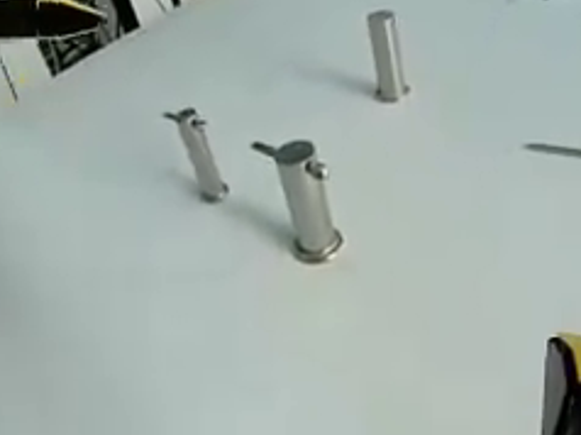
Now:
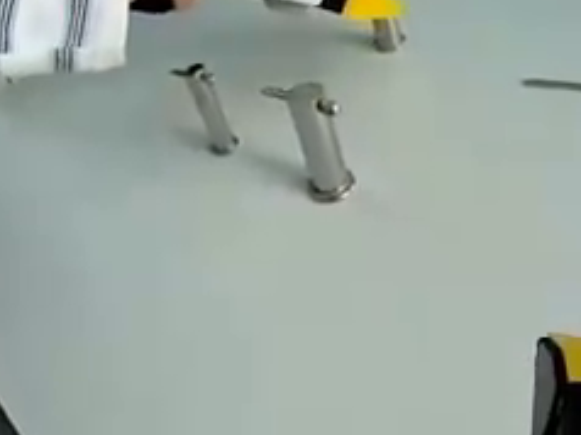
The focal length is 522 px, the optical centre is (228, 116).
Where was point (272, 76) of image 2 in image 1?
[265, 125]
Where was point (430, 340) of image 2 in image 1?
[402, 420]
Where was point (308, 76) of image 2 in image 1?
[301, 133]
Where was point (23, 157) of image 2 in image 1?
[13, 183]
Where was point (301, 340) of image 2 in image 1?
[270, 407]
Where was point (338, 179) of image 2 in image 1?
[324, 240]
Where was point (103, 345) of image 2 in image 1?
[72, 390]
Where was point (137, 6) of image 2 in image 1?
moved
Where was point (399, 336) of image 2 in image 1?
[370, 412]
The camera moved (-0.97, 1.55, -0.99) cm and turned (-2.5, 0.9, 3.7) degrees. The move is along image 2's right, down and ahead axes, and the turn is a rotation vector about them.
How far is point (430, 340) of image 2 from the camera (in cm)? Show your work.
Same point in image 1: (402, 420)
Lens distortion: too large to triangulate
Estimated depth ≈ 18.8 cm
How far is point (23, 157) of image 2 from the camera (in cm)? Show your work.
Same point in image 1: (13, 183)
Lens distortion: too large to triangulate
Estimated depth ≈ 43.8 cm
